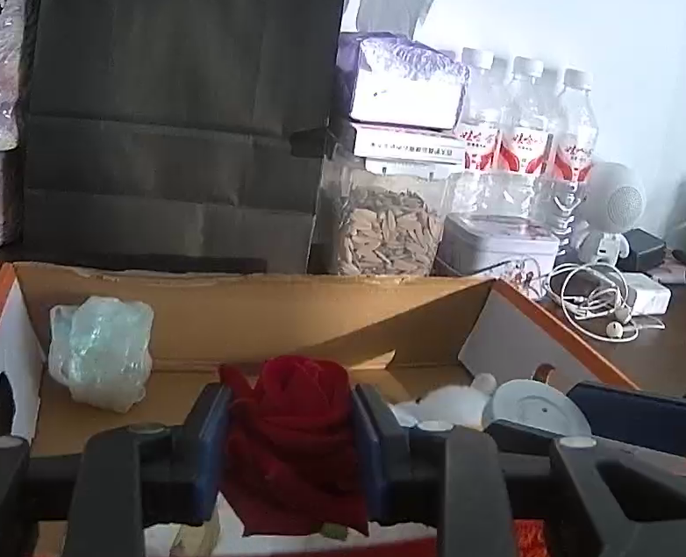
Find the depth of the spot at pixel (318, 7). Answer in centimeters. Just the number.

50.1

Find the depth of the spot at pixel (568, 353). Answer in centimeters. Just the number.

38.0

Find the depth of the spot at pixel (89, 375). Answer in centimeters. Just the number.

32.9

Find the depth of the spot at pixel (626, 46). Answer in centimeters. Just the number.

69.5

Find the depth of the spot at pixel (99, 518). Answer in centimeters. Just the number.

7.2

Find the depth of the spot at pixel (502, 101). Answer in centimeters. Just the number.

64.9

